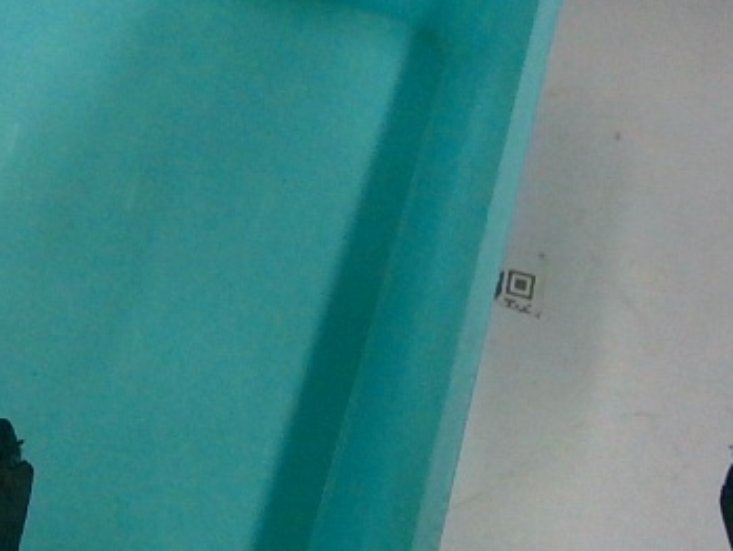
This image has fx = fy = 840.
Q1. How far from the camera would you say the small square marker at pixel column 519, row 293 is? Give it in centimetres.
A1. 25.8 centimetres

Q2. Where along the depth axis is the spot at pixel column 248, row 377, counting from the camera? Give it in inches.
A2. 9.2 inches

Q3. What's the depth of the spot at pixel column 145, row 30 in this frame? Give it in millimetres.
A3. 266 millimetres

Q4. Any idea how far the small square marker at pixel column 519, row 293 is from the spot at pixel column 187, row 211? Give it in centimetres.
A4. 10.2 centimetres

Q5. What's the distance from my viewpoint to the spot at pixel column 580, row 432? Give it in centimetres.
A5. 24.5 centimetres

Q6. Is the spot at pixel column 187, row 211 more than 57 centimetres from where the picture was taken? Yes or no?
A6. No

